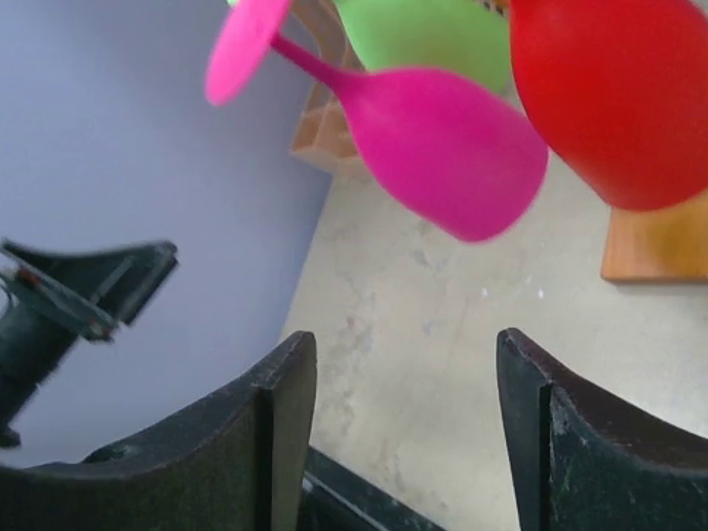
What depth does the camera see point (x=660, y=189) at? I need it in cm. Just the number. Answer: 23
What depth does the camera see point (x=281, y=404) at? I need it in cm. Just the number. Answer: 11
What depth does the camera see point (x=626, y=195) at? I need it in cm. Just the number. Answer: 24
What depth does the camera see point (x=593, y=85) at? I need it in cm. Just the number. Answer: 20
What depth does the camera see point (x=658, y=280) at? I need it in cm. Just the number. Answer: 40
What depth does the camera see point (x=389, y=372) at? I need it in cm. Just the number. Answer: 66
